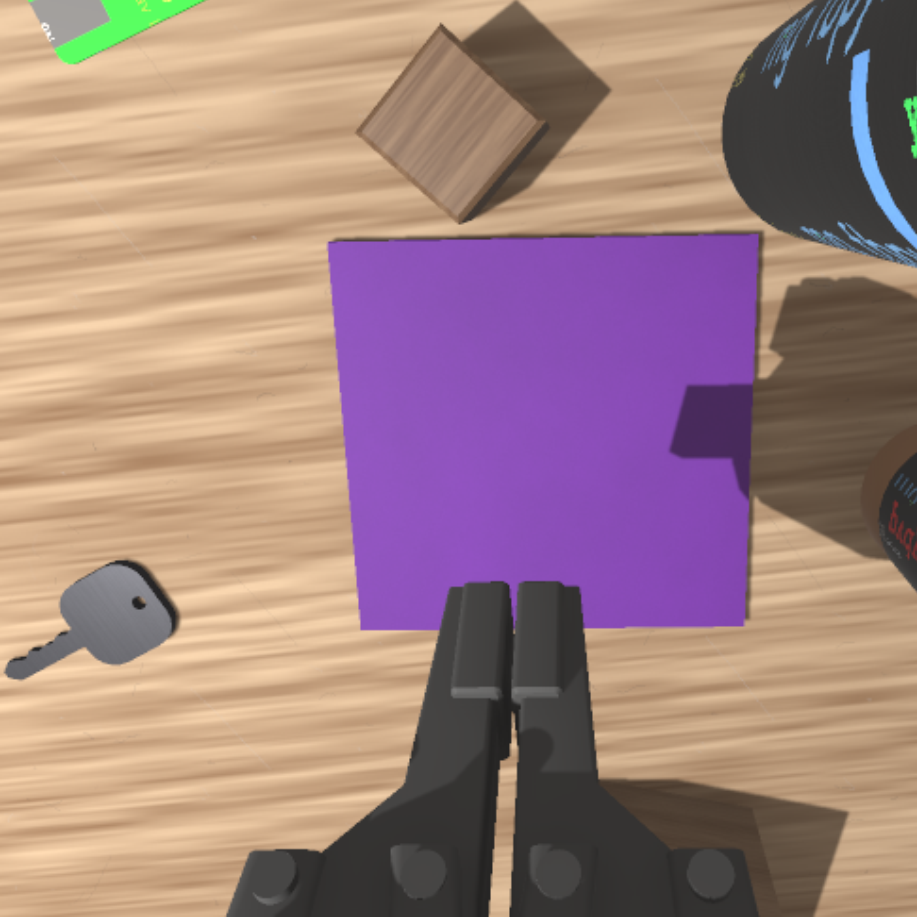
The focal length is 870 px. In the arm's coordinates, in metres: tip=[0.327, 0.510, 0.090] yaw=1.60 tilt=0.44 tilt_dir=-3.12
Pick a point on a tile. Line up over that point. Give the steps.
Tile: pixel (550, 421)
Spot straight below the gripper: (546, 415)
Gap right in the picture ≈ 0.001 m
Gap up in the picture ≈ -0.002 m
Picture right, in the arm's axes = (cos(yaw), sin(yaw)) = (cos(1.60), sin(1.60)) = (-0.029, 1.000)
Picture up, in the arm's axes = (-sin(yaw), cos(yaw)) = (-1.000, -0.029)
Move = gap right * picture right + gap up * picture up = 0.001 * (-0.029, 1.000) + (-0.002) * (-1.000, -0.029) = (0.002, 0.001) m
New position = tip + move = (0.327, 0.510) + (0.002, 0.001) = (0.329, 0.511) m
Length of the move = sqrt(0.002^2 + 0.001^2) = 0.002 m
Lined up before moving (within 0.02 m)? 0.002 < 0.02, so yes
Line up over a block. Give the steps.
Block: pixel (453, 127)
Spot straight below the gripper: (546, 415)
Gap right in the picture ≈ -0.017 m
Gap up in the picture ≈ 0.071 m
Picture right, in the arm's axes = (cos(yaw), sin(yaw)) = (cos(1.60), sin(1.60)) = (-0.029, 1.000)
Picture up, in the arm's axes = (-sin(yaw), cos(yaw)) = (-1.000, -0.029)
Move = gap right * picture right + gap up * picture up = -0.017 * (-0.029, 1.000) + 0.071 * (-1.000, -0.029) = (-0.071, -0.019) m
New position = tip + move = (0.327, 0.510) + (-0.071, -0.019) = (0.256, 0.491) m
Length of the move = sqrt((-0.071)^2 + (-0.019)^2) = 0.073 m
Lined up before moving (within 0.02 m)? 0.073 >= 0.02, so no
